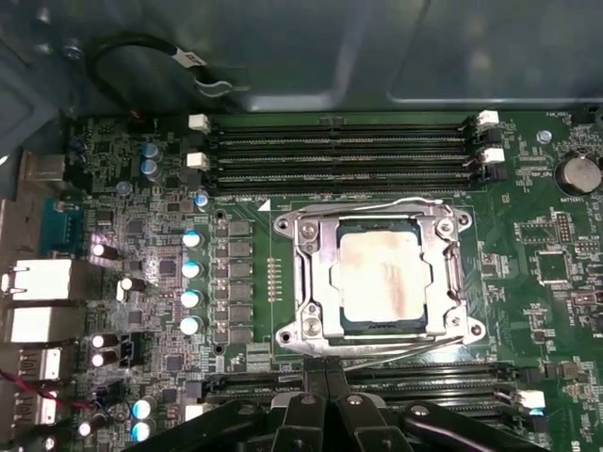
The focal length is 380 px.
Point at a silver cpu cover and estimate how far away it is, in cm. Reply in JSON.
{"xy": [373, 277], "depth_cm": 18.0}
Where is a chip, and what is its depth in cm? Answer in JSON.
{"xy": [174, 363], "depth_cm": 17.6}
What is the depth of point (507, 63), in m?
0.17
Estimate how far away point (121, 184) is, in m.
0.19
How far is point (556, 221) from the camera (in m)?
0.20
